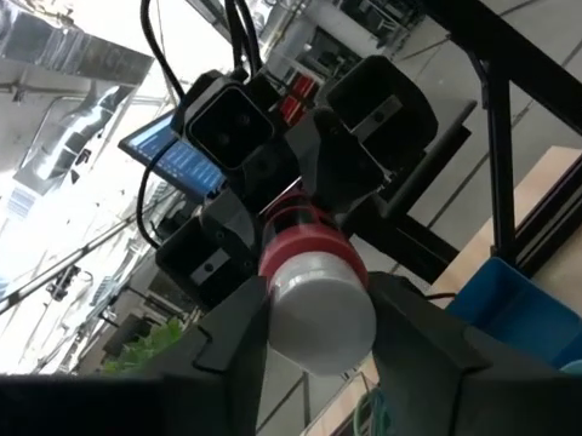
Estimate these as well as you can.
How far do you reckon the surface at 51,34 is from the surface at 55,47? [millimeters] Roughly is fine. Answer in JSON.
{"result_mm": 106}
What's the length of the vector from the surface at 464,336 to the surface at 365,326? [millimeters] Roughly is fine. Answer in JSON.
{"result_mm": 28}
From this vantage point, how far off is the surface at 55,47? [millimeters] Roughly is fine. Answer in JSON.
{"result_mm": 2471}
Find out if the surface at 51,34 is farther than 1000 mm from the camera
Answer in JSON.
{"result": true}
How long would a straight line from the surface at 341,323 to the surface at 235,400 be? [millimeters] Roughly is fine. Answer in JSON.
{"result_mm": 37}
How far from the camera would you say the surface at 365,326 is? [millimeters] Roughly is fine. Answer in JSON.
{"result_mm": 94}
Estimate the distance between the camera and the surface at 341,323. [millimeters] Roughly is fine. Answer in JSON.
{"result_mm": 94}
